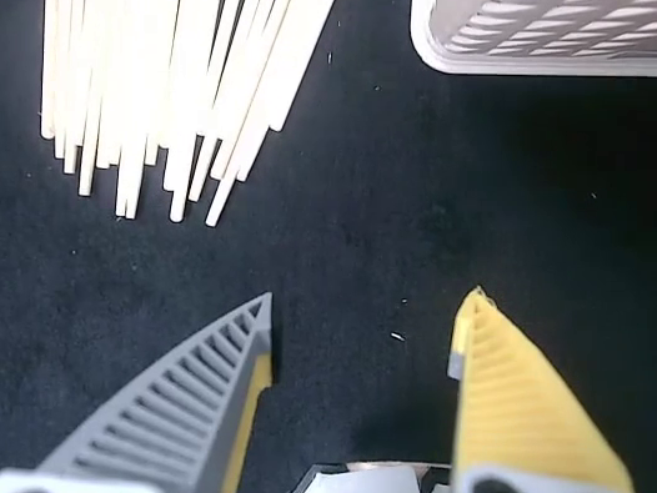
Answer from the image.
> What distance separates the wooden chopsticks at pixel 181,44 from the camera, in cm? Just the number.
24.3
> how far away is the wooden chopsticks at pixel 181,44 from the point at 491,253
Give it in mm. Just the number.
165
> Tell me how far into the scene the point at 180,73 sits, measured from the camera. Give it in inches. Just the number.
9.6
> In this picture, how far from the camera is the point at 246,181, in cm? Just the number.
25.4
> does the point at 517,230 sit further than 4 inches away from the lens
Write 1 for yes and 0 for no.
1
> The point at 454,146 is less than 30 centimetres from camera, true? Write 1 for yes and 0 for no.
1
